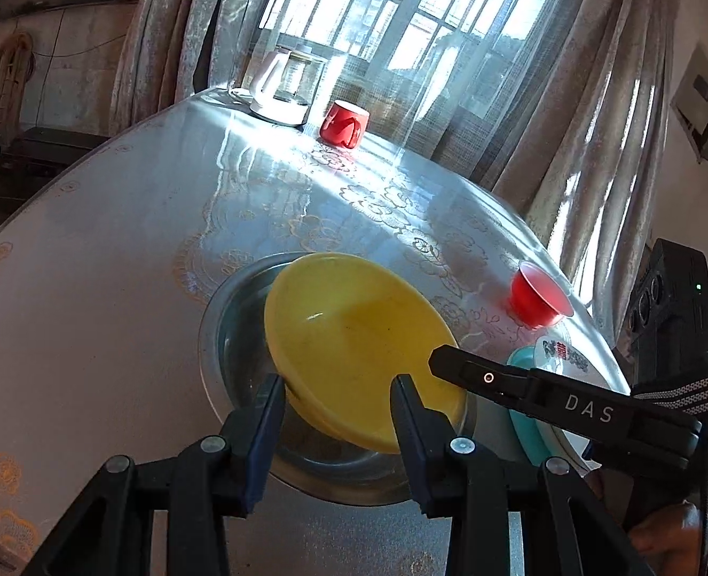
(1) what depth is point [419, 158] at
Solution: 86.8 cm
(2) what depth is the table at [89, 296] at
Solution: 18.6 cm
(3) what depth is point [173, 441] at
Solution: 15.2 cm
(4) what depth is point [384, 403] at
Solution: 17.3 cm
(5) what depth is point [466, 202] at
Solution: 74.1 cm
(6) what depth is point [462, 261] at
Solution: 47.9 cm
